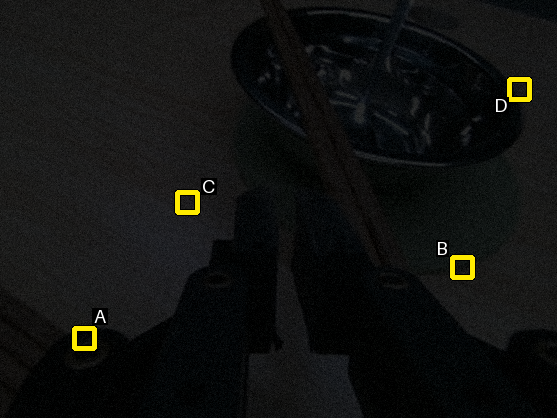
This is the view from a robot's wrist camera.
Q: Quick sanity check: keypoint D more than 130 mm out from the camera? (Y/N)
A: Y
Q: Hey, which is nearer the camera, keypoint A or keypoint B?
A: keypoint A
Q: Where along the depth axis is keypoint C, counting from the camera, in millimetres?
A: approximately 180 mm
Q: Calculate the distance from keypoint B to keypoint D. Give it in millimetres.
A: approximately 200 mm
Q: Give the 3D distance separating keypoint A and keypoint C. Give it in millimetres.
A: approximately 124 mm
